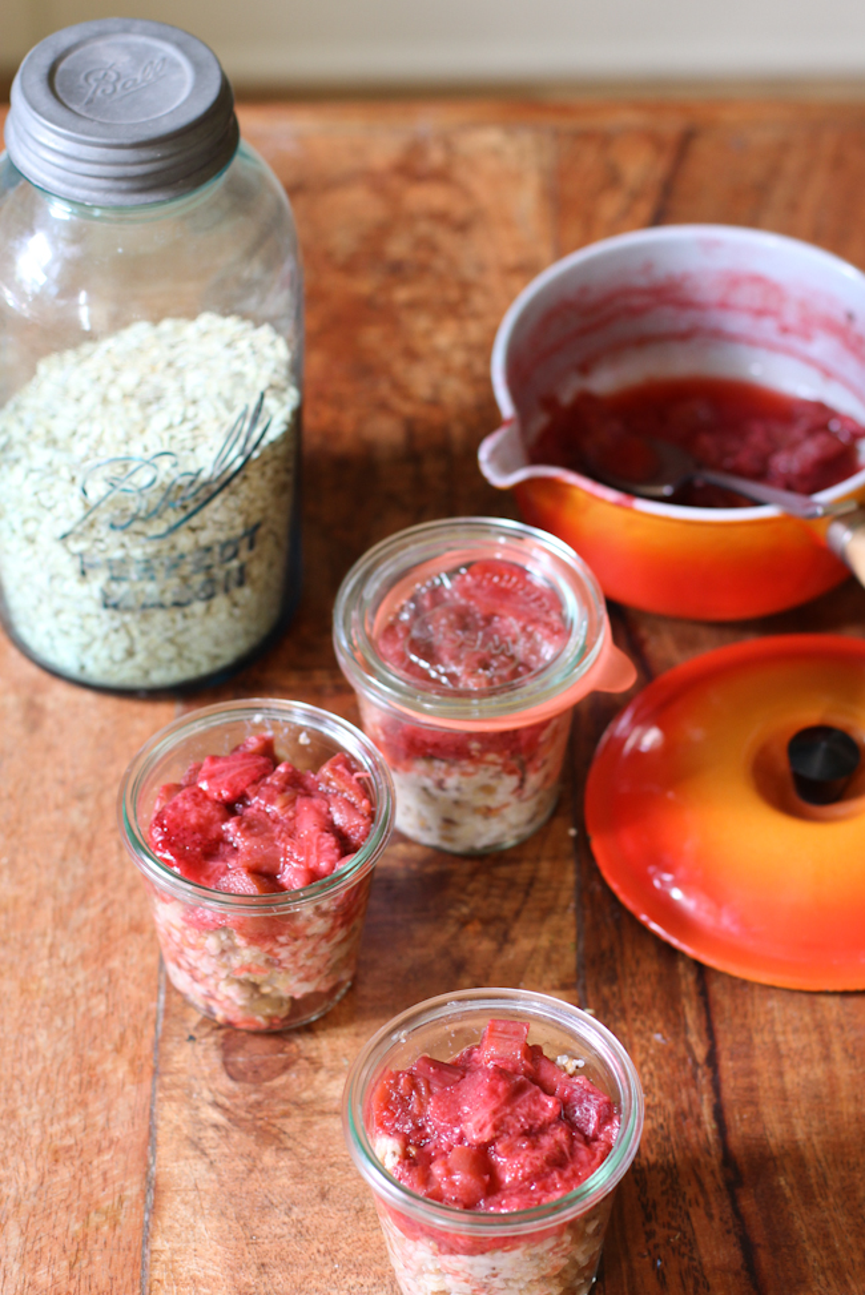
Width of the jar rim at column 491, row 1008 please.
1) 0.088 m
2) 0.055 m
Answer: 1)
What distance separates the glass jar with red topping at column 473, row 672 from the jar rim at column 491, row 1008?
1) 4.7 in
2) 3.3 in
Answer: 1)
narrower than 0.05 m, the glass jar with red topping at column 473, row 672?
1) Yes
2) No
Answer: 2)
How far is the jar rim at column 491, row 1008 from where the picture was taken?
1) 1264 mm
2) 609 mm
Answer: 2)
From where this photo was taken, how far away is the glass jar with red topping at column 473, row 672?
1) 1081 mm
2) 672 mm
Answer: 2)
